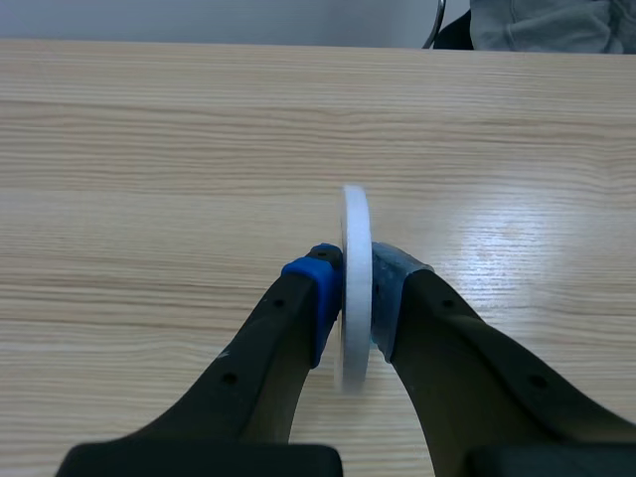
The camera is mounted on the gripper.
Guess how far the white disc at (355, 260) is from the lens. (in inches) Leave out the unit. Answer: 4.2
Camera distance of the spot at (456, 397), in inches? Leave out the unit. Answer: 3.1
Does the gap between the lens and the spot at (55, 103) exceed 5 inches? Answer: Yes
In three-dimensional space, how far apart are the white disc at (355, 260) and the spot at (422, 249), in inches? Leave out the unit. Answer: 5.5
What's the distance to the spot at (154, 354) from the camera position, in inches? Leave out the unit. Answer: 8.4
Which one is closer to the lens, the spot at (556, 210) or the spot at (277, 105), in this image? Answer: spot at (556, 210)
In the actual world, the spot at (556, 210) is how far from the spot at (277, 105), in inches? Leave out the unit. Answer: 8.1
